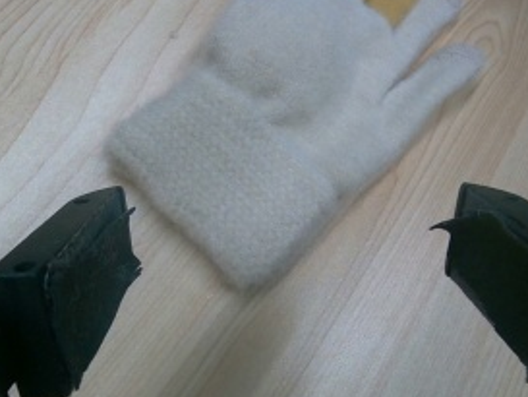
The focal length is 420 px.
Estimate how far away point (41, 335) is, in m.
0.07
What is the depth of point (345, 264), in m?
0.16
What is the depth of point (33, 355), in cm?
7.1
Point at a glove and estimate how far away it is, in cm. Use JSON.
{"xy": [293, 115], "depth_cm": 16.7}
